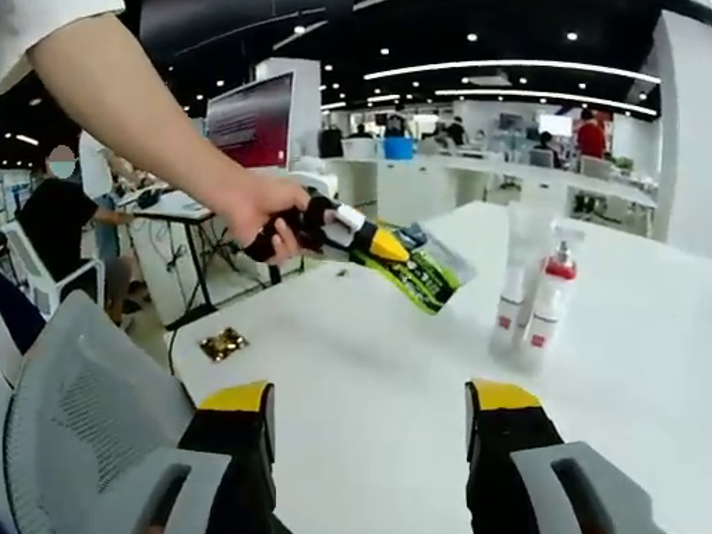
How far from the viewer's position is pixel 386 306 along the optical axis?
47.6 cm

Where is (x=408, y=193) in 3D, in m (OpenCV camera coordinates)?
(0.543, -0.761, 2.938)

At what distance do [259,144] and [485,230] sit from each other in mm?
665

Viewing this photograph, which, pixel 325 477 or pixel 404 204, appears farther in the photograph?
pixel 404 204

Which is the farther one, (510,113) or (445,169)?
(510,113)

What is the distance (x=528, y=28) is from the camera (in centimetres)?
238.4

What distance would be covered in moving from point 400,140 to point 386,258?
2.95m

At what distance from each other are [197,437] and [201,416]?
0.036ft

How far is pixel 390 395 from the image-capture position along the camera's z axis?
30.6 centimetres

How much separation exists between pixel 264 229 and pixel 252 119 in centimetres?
43.1

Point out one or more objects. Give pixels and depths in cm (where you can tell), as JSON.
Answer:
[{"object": "white desk", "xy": [701, 388]}, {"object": "green-and-black sachet-like pack", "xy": [427, 273], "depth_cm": 34.7}]

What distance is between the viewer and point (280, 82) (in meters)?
0.54

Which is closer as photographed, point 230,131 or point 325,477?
point 325,477

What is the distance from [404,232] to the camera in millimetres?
385

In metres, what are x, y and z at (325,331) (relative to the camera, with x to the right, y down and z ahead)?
(-0.045, 0.093, 0.421)

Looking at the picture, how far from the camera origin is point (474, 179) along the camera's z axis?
3168mm

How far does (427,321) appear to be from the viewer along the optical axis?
0.43 m

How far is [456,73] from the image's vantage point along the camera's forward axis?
14.146 feet
